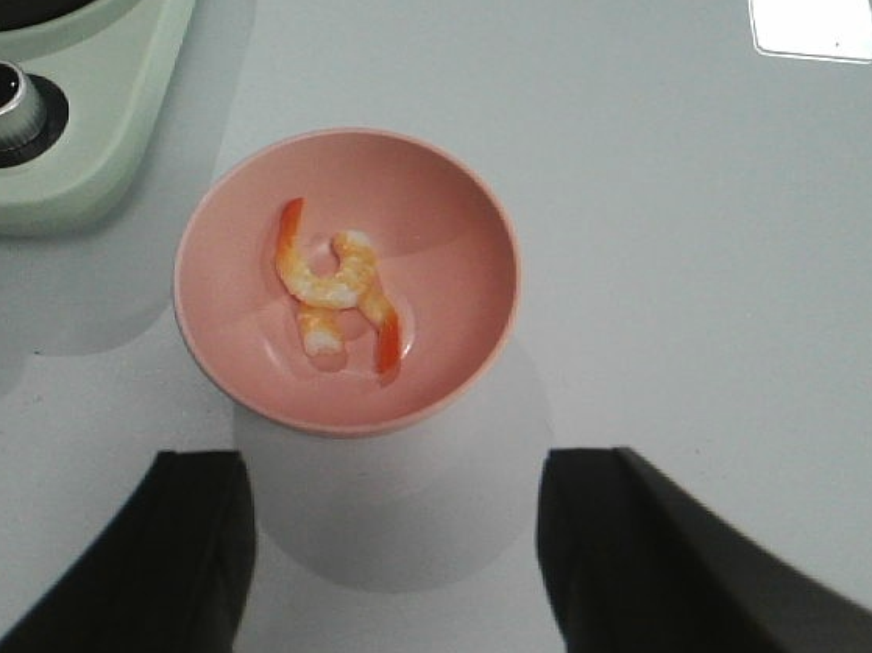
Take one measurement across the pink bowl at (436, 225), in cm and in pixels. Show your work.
True size ~ 13.2 cm
Edge pixels: (173, 282), (518, 282)
Apparent size = 518 - 173 = 345 px
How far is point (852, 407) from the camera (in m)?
0.332
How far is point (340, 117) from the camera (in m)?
0.409
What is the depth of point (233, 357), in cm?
31.0
